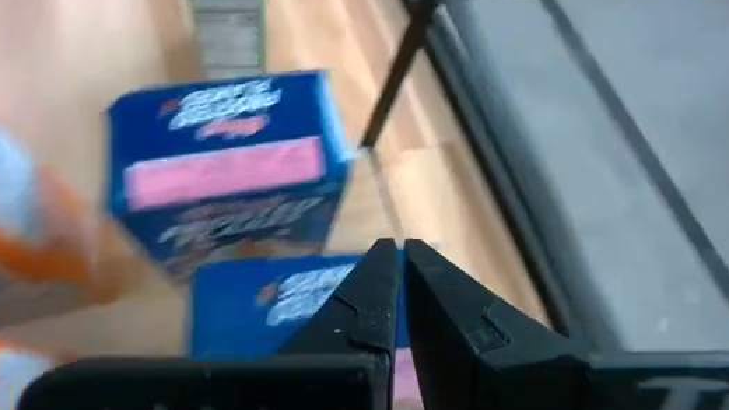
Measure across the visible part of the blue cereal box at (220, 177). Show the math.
True size ≈ 7.1 cm
Edge pixels: (108, 190), (350, 163)
Size in the image = sqrt((350 - 108)^2 + (190 - 163)^2) = 244 px
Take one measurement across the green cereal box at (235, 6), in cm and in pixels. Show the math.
True size ≈ 3.9 cm
Edge pixels: (192, 8), (263, 5)
Size in the image = sqrt((263 - 192)^2 + (8 - 5)^2) = 71 px
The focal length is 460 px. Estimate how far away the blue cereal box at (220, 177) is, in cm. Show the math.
Depth = focal length * true size / size in the image = 460 * 7.1 / 244 = 13.4 cm
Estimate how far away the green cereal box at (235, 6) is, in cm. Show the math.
Depth = focal length * true size / size in the image = 460 * 3.9 / 71 = 25.3 cm
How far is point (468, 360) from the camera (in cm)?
6.1
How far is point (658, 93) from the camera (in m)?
1.673
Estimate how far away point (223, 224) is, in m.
0.156
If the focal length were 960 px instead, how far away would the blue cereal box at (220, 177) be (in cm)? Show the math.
Depth = focal length * true size / size in the image = 960 * 7.1 / 244 = 27.9 cm
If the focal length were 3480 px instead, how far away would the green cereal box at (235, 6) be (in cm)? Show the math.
Depth = focal length * true size / size in the image = 3480 * 3.9 / 71 = 191.2 cm
